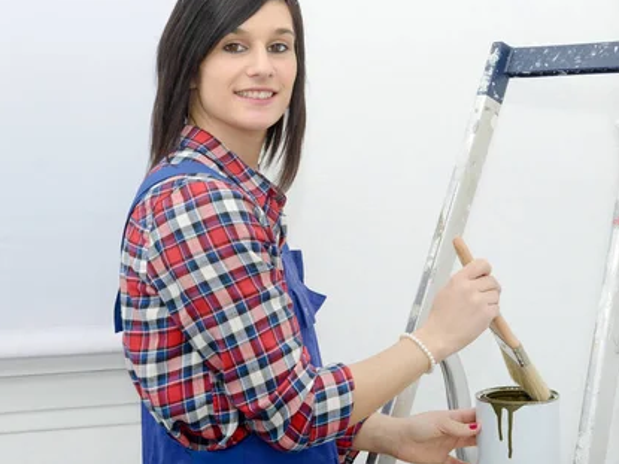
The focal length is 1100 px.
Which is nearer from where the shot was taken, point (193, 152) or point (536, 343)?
point (193, 152)

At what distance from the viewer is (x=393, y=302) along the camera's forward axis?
88.5 inches

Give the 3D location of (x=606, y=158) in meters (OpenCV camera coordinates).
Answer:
(0.63, -0.15, 2.33)

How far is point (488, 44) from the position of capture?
227cm

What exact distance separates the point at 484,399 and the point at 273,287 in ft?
1.27

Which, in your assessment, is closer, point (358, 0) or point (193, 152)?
point (193, 152)

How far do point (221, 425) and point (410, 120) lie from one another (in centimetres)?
108

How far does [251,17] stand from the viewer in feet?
4.61

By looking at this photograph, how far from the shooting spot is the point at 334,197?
220cm

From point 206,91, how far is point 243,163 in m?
0.10

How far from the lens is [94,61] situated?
6.65 ft

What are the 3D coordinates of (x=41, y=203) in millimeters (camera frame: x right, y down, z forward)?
(-489, -52, 1994)

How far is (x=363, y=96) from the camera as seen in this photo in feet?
7.23

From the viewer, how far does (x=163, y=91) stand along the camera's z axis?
142 centimetres

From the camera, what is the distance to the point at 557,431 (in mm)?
1488

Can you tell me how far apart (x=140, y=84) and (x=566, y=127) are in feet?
2.94

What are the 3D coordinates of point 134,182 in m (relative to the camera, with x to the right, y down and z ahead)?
(-0.33, -0.09, 2.07)

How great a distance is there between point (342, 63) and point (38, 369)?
832 mm

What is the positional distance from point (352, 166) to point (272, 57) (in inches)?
30.7

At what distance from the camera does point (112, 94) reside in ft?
6.69

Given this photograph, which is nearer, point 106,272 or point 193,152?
point 193,152
